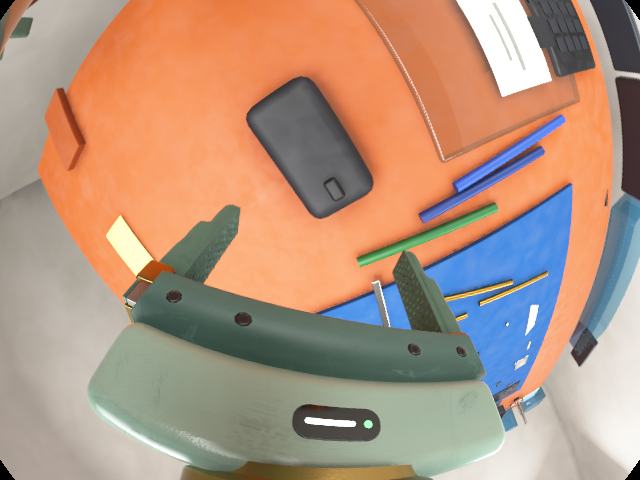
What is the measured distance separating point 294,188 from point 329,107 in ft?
0.36

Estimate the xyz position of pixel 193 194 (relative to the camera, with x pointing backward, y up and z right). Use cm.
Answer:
(-33.0, 7.2, -20.1)

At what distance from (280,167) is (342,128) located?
90mm

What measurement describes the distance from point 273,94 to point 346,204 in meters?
0.17

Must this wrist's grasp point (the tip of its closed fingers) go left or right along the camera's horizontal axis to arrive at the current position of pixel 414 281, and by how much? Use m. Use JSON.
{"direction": "right", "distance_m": 0.054}

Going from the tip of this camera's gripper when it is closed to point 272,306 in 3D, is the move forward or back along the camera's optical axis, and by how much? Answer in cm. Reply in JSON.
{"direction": "back", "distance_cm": 8.9}

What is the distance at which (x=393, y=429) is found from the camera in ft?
0.12

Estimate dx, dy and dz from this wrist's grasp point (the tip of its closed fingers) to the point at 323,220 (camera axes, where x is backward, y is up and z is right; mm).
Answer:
(-197, 30, 4)

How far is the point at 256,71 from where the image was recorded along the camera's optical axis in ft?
0.81

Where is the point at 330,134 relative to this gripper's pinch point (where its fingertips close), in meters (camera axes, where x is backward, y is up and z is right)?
(-0.100, 0.124, 0.011)

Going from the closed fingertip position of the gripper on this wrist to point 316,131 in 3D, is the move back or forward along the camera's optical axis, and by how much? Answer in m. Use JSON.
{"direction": "forward", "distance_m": 0.099}

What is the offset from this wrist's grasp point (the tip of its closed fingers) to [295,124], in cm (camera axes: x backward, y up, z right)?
(-9.5, 13.5, -2.9)

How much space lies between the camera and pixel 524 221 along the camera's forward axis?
1.052 feet

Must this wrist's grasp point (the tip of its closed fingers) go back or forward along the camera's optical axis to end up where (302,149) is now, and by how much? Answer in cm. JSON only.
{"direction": "forward", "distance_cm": 10.9}

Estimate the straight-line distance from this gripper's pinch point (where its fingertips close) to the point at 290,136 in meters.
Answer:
0.16

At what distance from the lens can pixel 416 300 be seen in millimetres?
119

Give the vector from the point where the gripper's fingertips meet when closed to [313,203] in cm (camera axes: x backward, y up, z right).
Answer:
(-14.3, 4.8, -0.9)

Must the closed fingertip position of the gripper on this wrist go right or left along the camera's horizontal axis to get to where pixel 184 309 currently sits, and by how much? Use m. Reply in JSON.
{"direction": "left", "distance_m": 0.036}

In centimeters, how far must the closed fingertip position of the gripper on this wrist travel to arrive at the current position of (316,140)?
15.7

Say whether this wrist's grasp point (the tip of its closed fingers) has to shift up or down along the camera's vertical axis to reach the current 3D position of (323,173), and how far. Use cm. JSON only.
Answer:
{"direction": "up", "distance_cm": 8.2}
